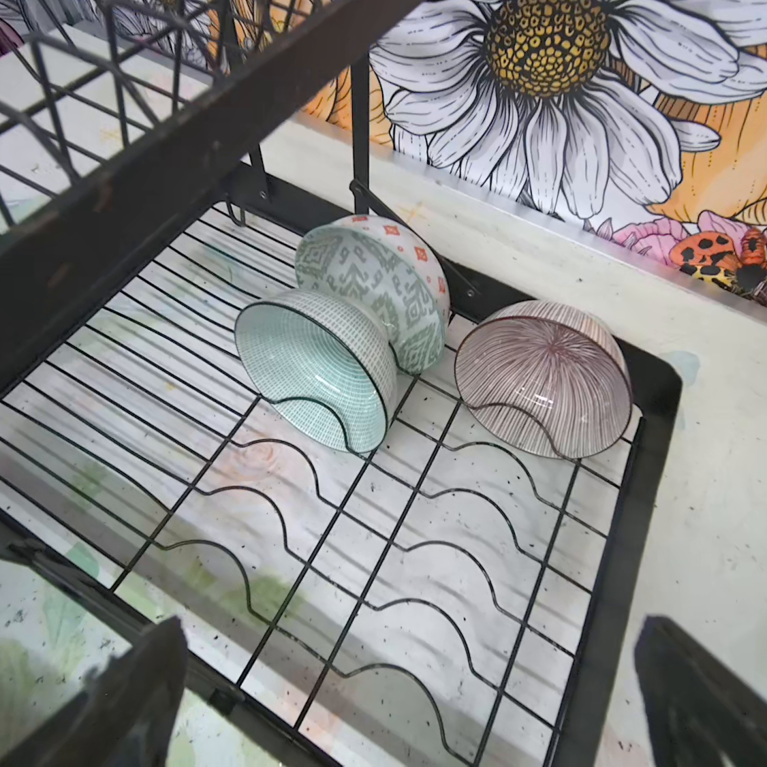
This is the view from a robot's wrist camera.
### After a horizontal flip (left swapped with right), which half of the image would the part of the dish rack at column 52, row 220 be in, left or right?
right

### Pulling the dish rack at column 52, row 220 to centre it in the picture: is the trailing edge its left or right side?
left

